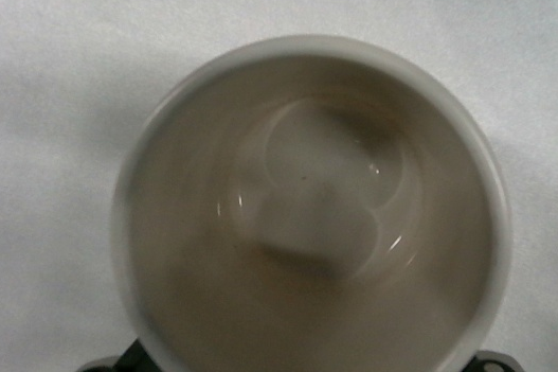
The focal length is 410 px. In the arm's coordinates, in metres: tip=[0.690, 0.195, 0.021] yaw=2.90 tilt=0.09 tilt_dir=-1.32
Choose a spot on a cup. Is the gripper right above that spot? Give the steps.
Cup: at (311, 220)
Spot straight below the gripper: (306, 311)
Error right in the picture ≈ 0.002 m
Error up in the picture ≈ 0.035 m
Picture right, in the arm's axes = (cos(yaw), sin(yaw)) = (cos(2.90), sin(2.90)) = (-0.971, 0.239)
Picture up, in the arm's axes = (-sin(yaw), cos(yaw)) = (-0.239, -0.971)
Move = error right × picture right + error up × picture up = 0.002 × (-0.971, 0.239) + 0.035 × (-0.239, -0.971) = (-0.010, -0.034) m
Goal = tip + move = (0.690, 0.195) + (-0.010, -0.034) = (0.680, 0.161) m
Distance to move = √((-0.010)² + (-0.034)²) = 0.035 m
Lined up (within 0.02 m)? 0.035 ≥ 0.02, so no
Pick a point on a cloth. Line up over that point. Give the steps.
Cloth: at (535, 9)
Spot straight below the gripper: (306, 311)
Error right in the picture ≈ 0.096 m
Error up in the picture ≈ 0.123 m
Picture right, in the arm's axes = (cos(yaw), sin(yaw)) = (cos(2.90), sin(2.90)) = (-0.971, 0.239)
Picture up, in the arm's axes = (-sin(yaw), cos(yaw)) = (-0.239, -0.971)
Move = error right × picture right + error up × picture up = 0.096 × (-0.971, 0.239) + 0.123 × (-0.239, -0.971) = (-0.123, -0.096) m
Goal = tip + move = (0.690, 0.195) + (-0.123, -0.096) = (0.567, 0.099) m
Distance to move = √((-0.123)² + (-0.096)²) = 0.156 m
Lined up before the move (within 0.02 m)? 0.156 ≥ 0.02, so no
